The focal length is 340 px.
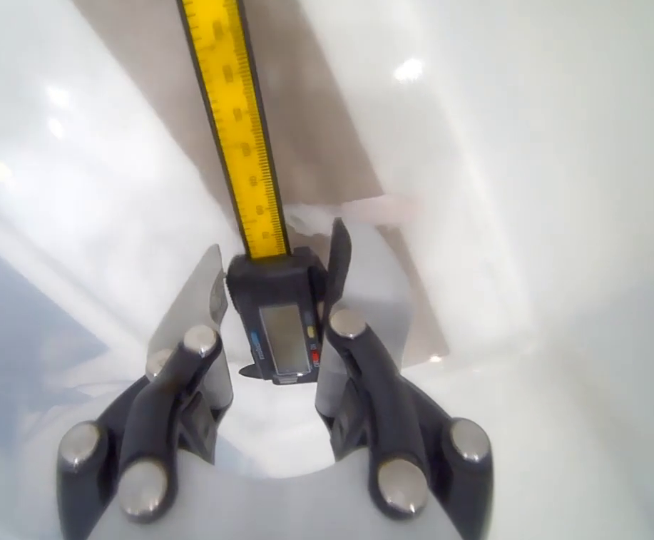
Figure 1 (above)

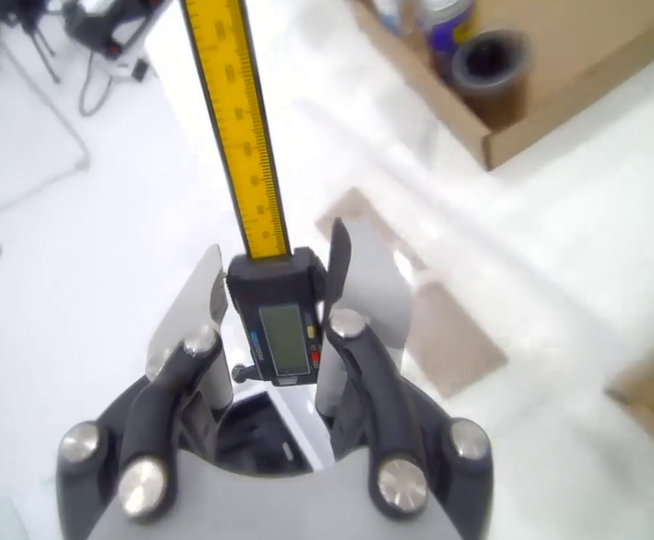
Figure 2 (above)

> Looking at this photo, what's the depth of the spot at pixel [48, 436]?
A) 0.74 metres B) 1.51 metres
B) 1.51 metres
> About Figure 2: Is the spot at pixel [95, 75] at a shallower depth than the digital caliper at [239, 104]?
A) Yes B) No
B) No
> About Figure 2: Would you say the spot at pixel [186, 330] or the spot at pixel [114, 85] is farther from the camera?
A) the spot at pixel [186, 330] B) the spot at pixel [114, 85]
B) the spot at pixel [114, 85]
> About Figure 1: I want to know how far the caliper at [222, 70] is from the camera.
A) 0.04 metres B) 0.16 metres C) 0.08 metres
C) 0.08 metres
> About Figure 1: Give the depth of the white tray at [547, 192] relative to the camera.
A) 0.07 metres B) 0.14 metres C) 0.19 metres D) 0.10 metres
B) 0.14 metres
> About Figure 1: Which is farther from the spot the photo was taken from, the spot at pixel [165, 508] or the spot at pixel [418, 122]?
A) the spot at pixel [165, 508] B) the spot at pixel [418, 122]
B) the spot at pixel [418, 122]
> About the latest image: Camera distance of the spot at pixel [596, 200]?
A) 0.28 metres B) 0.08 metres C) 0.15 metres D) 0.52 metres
A) 0.28 metres
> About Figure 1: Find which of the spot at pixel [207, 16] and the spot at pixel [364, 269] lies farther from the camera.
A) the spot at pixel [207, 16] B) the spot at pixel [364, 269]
B) the spot at pixel [364, 269]
